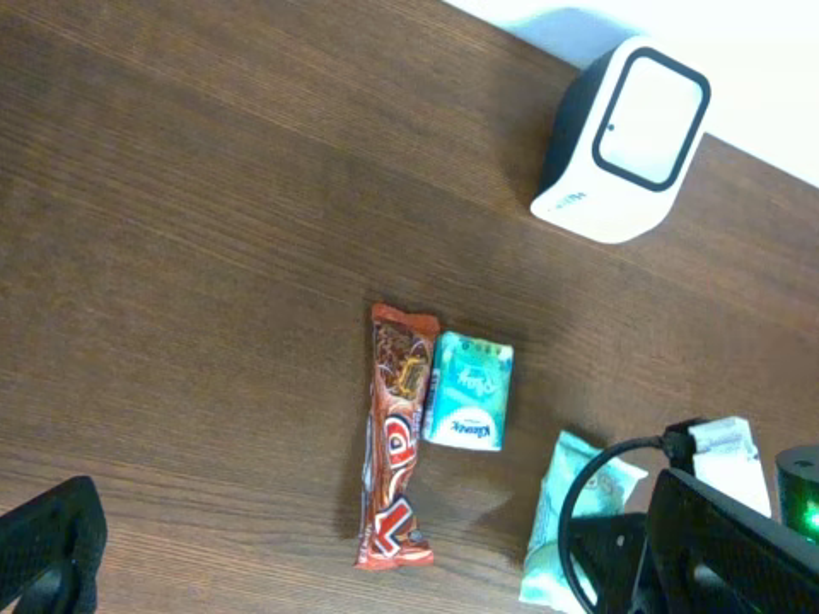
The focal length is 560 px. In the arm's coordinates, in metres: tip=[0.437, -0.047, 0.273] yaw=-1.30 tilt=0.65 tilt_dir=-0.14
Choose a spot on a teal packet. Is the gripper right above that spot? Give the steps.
Teal packet: pixel (471, 372)
Where the gripper would land: (252, 411)
Offset right in the picture ≈ 0.142 m
Offset up in the picture ≈ 0.027 m
Picture right, in the arm's axes = (cos(yaw), sin(yaw)) = (cos(-1.30), sin(-1.30)) = (0.267, -0.964)
Picture up, in the arm's axes = (-sin(yaw), cos(yaw)) = (0.964, 0.267)
Move = offset right × picture right + offset up × picture up = 0.142 × (0.267, -0.964) + 0.027 × (0.964, 0.267) = (0.064, -0.130) m
New position = tip + move = (0.437, -0.047) + (0.064, -0.130) = (0.501, -0.177) m
Length of the move = √(0.064² + (-0.130)²) = 0.145 m
Lined up (within 0.02 m)? 0.145 ≥ 0.02, so no
